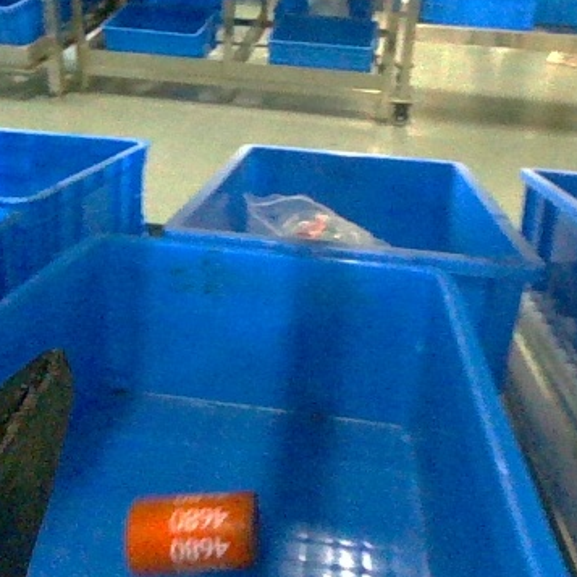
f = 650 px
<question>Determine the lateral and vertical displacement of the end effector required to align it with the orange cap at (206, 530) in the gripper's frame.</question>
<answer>5.5 cm to the left and 30.9 cm down</answer>
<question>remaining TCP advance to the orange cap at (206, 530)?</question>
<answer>18.6 cm</answer>
